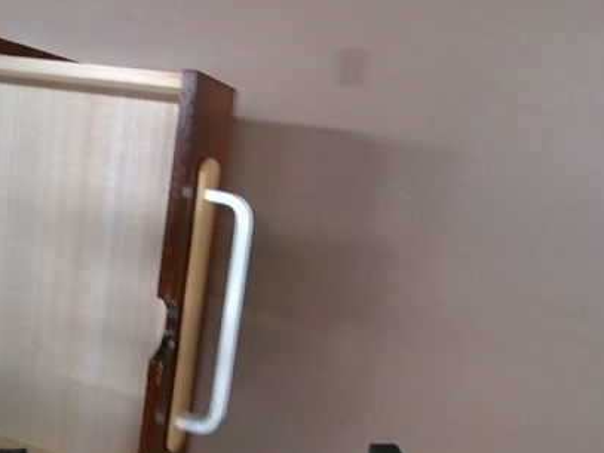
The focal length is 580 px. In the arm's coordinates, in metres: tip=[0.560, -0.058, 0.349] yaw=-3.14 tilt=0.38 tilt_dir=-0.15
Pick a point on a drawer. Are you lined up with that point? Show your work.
Drawer: pixel (55, 324)
Spot straight below the gripper: (373, 259)
Offset right in the picture ≈ -0.223 m
Offset up in the picture ≈ -0.042 m
Picture right, in the arm's axes = (cos(yaw), sin(yaw)) = (cos(-3.14), sin(-3.14)) = (-1.000, -0.002)
Picture up, in the arm's axes = (-sin(yaw), cos(yaw)) = (0.002, -1.000)
Move = offset right × picture right + offset up × picture up = -0.223 × (-1.000, -0.002) + (-0.042) × (0.002, -1.000) = (0.223, 0.042) m
Goal = tip + move = (0.560, -0.058) + (0.223, 0.042) = (0.783, -0.016) m
Length of the move = √(0.223² + 0.042²) = 0.227 m
Lined up (within 0.02 m)? 0.227 ≥ 0.02, so no
